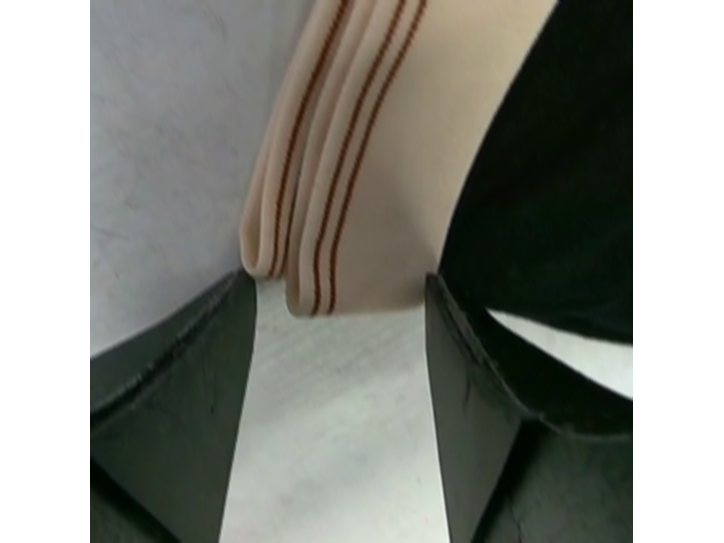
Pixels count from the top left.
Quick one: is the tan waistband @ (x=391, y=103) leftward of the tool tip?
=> no
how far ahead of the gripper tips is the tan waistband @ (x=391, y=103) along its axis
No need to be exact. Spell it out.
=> seventeen millimetres
